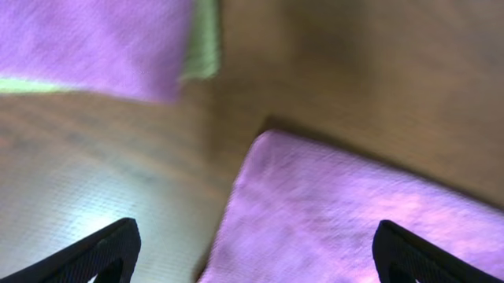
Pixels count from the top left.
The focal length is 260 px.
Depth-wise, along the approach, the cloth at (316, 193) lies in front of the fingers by 0.106 m.
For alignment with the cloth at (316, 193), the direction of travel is right.
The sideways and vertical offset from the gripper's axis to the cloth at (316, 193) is 0.053 m right and 0.063 m down.
